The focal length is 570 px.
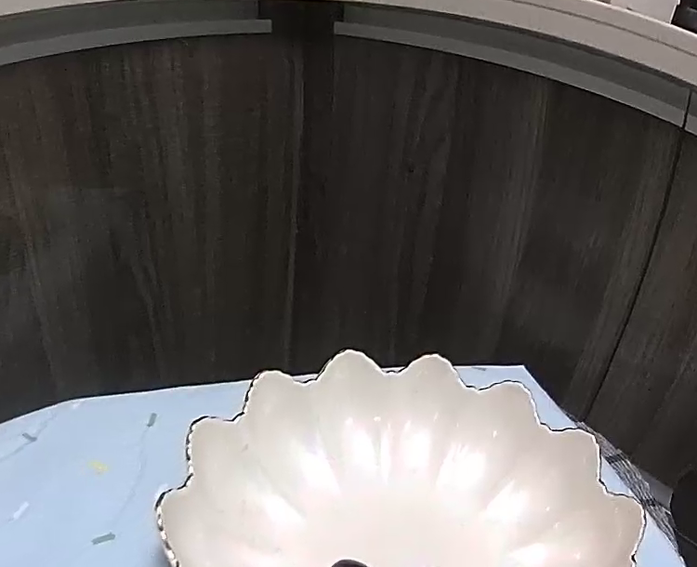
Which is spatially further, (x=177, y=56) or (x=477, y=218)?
(x=477, y=218)

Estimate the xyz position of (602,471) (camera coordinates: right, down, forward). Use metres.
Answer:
(0.210, 0.133, 0.409)

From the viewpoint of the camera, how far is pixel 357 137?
0.588m

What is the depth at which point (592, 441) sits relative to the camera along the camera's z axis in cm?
34.5

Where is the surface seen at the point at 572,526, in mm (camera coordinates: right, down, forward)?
(153, 143, 326)

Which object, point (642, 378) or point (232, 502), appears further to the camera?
point (642, 378)

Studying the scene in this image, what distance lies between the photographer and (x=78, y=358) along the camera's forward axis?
1.558ft

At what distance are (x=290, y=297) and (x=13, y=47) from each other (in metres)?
0.463

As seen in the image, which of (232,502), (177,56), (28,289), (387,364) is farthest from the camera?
(387,364)

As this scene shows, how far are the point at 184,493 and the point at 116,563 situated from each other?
0.073m

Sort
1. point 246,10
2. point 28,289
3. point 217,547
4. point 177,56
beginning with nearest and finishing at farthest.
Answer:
point 217,547 < point 28,289 < point 177,56 < point 246,10

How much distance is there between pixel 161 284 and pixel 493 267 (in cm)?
32.2

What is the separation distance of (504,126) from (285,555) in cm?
39.4

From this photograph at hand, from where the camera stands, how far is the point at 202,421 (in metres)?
0.308

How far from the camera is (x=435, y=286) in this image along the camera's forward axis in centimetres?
59.4

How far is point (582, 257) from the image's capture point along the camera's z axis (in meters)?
0.483

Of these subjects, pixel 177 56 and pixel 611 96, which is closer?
pixel 611 96

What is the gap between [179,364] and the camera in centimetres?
59.6

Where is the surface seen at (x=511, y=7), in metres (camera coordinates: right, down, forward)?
(0.146, -0.231, 0.425)

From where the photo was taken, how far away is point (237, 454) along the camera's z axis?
324 millimetres

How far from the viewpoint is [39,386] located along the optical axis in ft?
1.458

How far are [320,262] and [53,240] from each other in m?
0.330

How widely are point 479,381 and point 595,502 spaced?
0.178m
